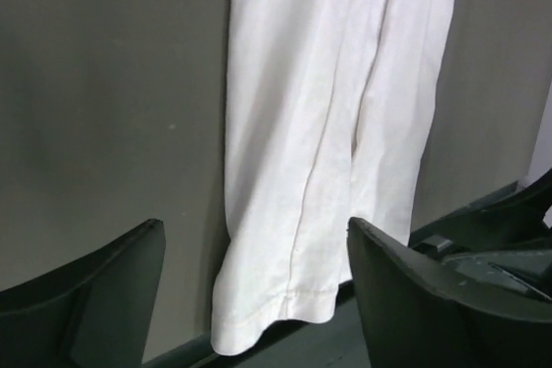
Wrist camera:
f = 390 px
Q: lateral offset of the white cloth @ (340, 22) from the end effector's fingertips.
5.4 cm right
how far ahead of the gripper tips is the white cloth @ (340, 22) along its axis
approx. 15.3 cm
